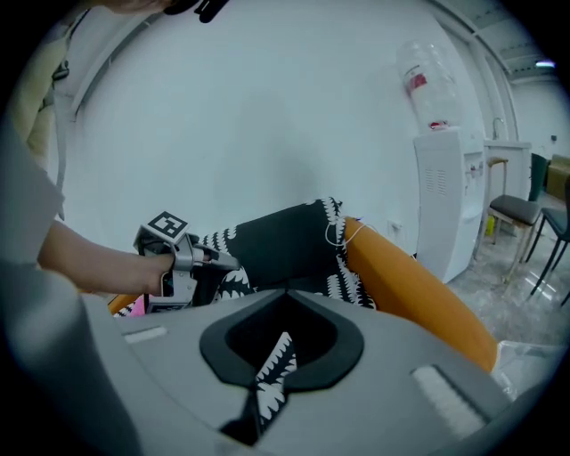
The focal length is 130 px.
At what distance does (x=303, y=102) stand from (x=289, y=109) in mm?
70

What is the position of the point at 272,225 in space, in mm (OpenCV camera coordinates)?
(-61, 0, 585)

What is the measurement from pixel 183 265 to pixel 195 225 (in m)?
0.60

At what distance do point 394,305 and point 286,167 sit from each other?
60.2 cm

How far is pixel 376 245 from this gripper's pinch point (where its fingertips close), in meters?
0.38

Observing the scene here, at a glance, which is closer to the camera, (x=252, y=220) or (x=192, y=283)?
(x=192, y=283)

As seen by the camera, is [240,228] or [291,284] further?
[240,228]

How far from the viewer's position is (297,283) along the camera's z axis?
542 mm

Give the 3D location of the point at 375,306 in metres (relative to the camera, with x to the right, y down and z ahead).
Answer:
(0.252, 0.231, 0.311)

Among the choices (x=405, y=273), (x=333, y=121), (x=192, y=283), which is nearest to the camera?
(x=192, y=283)

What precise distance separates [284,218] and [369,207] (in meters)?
0.44

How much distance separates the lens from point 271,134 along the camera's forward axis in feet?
1.70

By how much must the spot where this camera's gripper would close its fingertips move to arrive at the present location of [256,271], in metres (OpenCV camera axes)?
(-0.135, 0.156, 0.488)

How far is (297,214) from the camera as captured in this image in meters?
0.57

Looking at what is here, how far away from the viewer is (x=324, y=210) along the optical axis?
21.93 inches

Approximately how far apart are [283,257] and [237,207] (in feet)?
1.06

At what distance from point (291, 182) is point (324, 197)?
168 mm

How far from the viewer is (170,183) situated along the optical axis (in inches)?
22.61

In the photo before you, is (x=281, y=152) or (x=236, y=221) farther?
(x=236, y=221)

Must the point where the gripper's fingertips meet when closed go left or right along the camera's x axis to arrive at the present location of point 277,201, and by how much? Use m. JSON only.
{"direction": "left", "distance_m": 0.037}

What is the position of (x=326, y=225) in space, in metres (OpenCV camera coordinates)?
(0.165, 0.000, 0.552)

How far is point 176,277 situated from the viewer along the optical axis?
0.16 m

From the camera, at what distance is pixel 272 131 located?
513 millimetres

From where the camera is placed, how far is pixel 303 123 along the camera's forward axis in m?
0.50

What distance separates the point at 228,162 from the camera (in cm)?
55.3

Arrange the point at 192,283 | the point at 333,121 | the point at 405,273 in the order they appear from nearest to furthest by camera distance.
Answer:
1. the point at 192,283
2. the point at 405,273
3. the point at 333,121

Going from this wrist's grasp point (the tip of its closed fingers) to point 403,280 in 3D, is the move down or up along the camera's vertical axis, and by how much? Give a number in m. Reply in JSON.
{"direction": "down", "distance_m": 0.066}
